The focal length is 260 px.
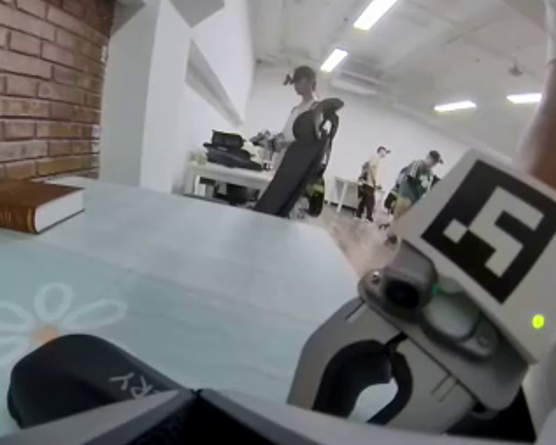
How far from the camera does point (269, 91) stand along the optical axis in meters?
5.174

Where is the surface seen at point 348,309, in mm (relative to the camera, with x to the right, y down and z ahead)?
(47, 54, 170)

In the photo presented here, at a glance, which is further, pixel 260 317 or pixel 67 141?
pixel 67 141

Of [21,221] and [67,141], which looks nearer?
[21,221]

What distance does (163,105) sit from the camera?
3.384ft

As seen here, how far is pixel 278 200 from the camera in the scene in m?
0.947

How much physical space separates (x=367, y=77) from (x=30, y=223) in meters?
6.225

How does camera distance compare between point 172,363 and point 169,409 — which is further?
point 172,363

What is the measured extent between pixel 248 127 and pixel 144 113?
15.011ft

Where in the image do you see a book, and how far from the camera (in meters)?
[18, 204], 0.265 meters

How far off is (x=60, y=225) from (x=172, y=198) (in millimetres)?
350

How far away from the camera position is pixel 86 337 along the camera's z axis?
4.18 inches

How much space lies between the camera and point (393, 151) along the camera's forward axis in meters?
5.749

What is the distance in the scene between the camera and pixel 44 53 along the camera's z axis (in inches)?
19.50

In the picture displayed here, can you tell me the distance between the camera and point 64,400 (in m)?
0.080

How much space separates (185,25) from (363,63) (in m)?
4.999

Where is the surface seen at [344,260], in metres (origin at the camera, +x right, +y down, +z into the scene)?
(0.137, 0.074, 0.556)

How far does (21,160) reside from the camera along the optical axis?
0.491 metres
